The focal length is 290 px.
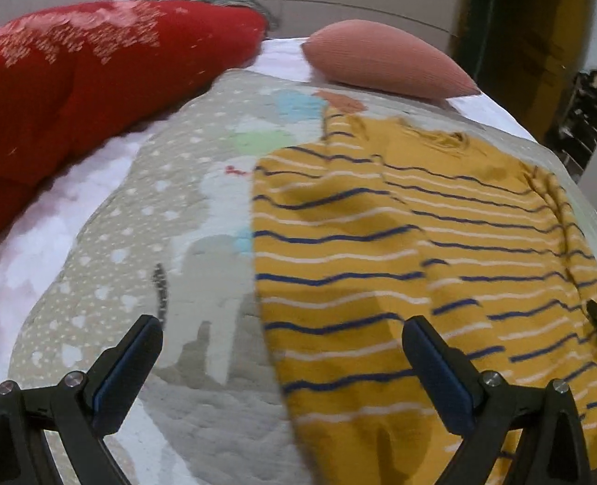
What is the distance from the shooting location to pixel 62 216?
22.4 centimetres

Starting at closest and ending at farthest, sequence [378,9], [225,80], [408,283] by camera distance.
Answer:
[408,283], [225,80], [378,9]

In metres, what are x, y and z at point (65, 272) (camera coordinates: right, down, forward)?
(-0.192, 0.027, 0.174)

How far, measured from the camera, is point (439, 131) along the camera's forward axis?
39.8cm

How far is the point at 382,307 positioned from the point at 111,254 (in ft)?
0.698

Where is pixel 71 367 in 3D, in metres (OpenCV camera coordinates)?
(-0.148, 0.085, 0.128)

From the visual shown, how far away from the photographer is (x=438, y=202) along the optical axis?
27.1 centimetres

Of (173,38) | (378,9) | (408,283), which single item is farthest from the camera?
(378,9)

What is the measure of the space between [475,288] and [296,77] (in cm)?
49.6

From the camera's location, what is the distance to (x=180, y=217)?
9.14 inches

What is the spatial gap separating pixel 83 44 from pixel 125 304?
12.53 inches

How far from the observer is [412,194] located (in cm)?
27.3

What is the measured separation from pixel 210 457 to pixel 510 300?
0.257 meters

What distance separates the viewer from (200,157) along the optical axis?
0.957ft

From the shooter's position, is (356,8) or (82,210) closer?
(82,210)

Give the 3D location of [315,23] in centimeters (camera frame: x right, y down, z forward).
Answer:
(14.9, -158.0, 159.3)

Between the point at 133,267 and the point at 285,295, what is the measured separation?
12.0 centimetres

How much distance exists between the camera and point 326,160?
0.268 meters

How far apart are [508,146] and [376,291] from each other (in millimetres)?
493

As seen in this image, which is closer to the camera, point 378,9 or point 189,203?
point 189,203

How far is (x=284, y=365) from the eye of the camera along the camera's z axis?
157mm

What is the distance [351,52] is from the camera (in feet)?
1.478

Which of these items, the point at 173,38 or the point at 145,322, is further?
the point at 173,38
